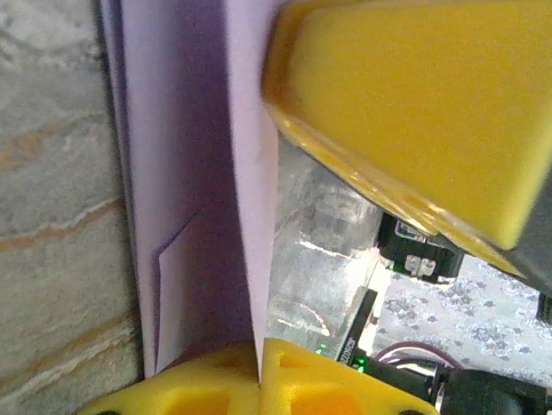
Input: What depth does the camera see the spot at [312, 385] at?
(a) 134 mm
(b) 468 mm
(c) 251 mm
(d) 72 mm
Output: (d) 72 mm
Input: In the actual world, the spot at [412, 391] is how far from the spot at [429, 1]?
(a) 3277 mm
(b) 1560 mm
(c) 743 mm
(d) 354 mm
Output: (d) 354 mm
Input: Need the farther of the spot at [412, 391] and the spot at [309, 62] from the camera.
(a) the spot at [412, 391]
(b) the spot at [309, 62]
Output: (a) the spot at [412, 391]
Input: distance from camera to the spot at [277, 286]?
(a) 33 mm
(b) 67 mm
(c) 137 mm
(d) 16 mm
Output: (c) 137 mm
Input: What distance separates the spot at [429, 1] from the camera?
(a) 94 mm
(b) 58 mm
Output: (b) 58 mm
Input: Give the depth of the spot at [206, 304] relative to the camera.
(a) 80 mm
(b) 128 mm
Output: (a) 80 mm
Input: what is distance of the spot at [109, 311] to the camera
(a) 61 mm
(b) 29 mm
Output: (a) 61 mm
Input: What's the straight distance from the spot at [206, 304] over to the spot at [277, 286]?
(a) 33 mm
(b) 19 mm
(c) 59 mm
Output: (c) 59 mm
